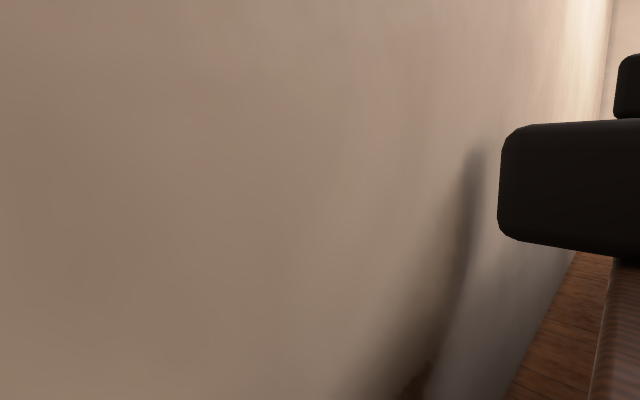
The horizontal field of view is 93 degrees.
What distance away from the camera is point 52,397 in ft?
0.671

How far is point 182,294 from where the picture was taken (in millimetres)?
259

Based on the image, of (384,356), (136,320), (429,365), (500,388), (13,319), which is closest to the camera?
(13,319)

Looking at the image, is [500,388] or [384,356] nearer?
[384,356]

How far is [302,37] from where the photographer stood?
32.1cm

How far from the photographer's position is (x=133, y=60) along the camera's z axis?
21.7cm

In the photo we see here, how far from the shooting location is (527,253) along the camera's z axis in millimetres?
1236

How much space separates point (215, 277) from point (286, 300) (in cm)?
9.6

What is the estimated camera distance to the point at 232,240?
0.287 metres

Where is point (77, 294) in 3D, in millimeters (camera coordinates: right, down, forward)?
(-164, 64, 208)

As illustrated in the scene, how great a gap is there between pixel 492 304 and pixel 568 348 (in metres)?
0.920

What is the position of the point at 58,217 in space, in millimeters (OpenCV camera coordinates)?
(-168, 11, 197)

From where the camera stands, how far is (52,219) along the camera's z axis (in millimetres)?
195

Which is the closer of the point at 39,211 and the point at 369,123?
the point at 39,211

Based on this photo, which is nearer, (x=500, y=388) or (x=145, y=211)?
(x=145, y=211)

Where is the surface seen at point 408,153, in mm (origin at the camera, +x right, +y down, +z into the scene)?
(143, -75, 497)

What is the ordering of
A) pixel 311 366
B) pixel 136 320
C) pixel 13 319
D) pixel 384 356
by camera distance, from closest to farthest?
pixel 13 319
pixel 136 320
pixel 311 366
pixel 384 356

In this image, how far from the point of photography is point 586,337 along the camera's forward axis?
1541 mm

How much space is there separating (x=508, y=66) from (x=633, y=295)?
63.2 centimetres

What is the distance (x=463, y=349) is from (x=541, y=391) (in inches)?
30.06

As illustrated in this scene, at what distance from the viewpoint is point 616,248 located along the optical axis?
511 mm

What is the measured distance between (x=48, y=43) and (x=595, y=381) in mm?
498

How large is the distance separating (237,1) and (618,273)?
25.67 inches
